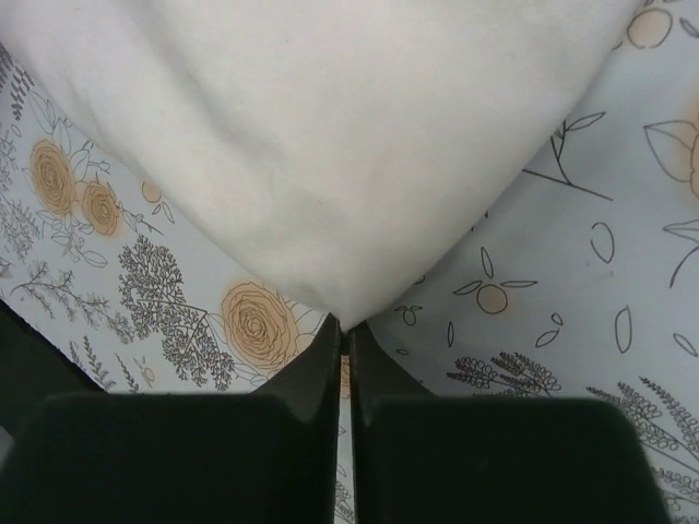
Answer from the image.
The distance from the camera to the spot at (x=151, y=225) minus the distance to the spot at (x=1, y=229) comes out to -72 millimetres.
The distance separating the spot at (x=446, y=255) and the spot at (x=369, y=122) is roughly 46 millimetres.
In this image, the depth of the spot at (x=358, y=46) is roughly 114 millimetres.
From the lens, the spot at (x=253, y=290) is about 175 millimetres away.
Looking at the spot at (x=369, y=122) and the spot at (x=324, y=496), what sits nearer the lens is the spot at (x=324, y=496).
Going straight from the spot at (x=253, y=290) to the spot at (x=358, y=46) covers 101 millimetres.
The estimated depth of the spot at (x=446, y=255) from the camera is 132 millimetres.
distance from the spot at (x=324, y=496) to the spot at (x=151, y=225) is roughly 167 millimetres
